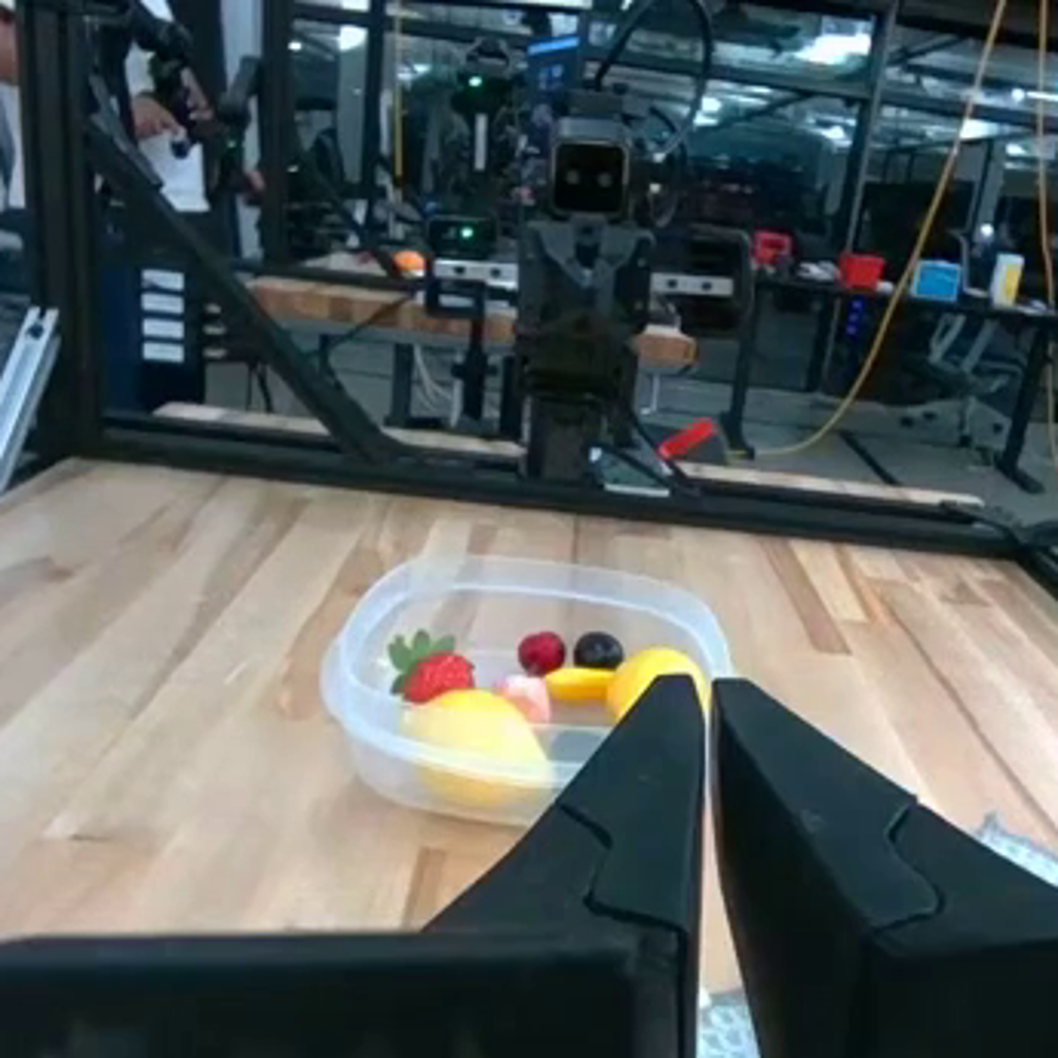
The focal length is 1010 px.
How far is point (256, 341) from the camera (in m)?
0.736
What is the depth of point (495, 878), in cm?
6.5
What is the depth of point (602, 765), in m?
0.082
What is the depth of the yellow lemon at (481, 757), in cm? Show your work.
Physical size ≈ 4.8 cm
Edge pixels: (461, 692), (497, 809)
Apparent size = sqrt((497 - 461)^2 + (809 - 692)^2) = 122 px
Distance = focal length * physical size / apparent size = 1010 * 4.8 / 122 = 39.7 cm
